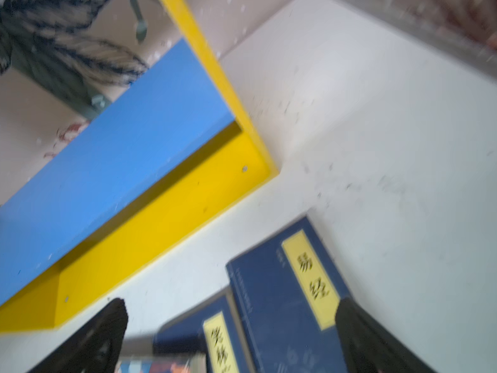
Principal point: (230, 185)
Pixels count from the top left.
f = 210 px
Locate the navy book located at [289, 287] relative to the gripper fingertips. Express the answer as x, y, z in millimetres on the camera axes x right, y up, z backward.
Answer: 66, -58, -149
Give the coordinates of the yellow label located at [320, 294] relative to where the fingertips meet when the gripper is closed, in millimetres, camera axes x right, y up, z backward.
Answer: 93, -55, -129
